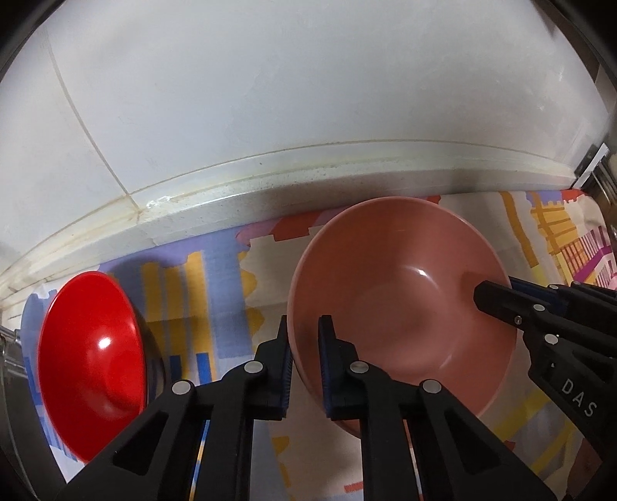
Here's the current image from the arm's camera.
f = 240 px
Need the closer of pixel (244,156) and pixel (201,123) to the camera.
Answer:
Pixel (201,123) is nearer.
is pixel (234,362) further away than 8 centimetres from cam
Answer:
yes
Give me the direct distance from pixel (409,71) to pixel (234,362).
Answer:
Roughly 21.6 centimetres.
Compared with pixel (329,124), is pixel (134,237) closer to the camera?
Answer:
no
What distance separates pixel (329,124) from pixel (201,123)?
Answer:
roughly 7.8 centimetres
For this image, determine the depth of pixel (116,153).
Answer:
I'd estimate 10.2 centimetres.
